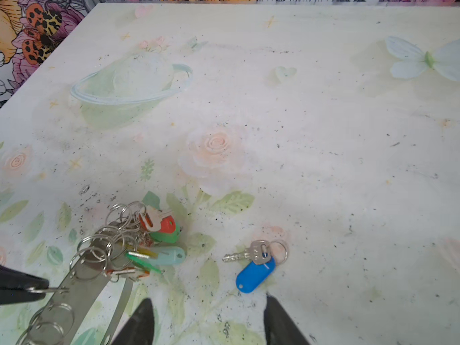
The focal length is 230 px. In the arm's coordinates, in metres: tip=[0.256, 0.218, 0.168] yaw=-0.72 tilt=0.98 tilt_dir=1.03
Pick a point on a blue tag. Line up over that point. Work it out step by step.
Blue tag: at (255, 277)
Where the gripper would land: (244, 310)
Offset right in the image ≈ 0.014 m
Offset up in the image ≈ 0.028 m
Image right, in the arm's axes = (cos(yaw), sin(yaw)) = (cos(-0.72), sin(-0.72)) = (0.752, -0.659)
Image up, in the arm's axes = (-sin(yaw), cos(yaw)) = (0.659, 0.752)
Move = offset right × image right + offset up × image up = 0.014 × (0.752, -0.659) + 0.028 × (0.659, 0.752) = (0.029, 0.012) m
Target = tip + move = (0.256, 0.218) + (0.029, 0.012) = (0.285, 0.230) m
Length of the move = √(0.029² + 0.012²) = 0.031 m
Lined up to begin with (within 0.02 m)? 0.031 ≥ 0.02, so no
